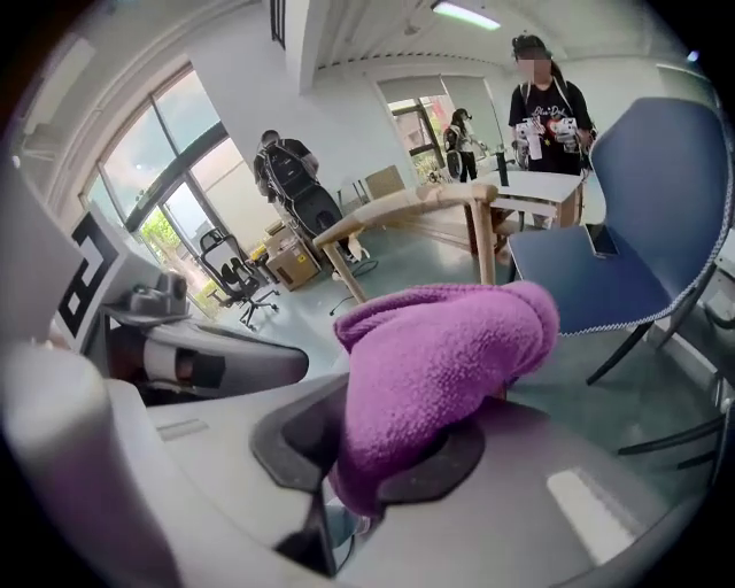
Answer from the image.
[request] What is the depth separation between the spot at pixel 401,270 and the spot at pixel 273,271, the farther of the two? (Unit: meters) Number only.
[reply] 0.55
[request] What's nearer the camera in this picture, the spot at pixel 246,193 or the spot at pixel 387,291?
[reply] spot at pixel 387,291
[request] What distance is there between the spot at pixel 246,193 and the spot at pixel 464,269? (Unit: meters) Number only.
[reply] 3.14
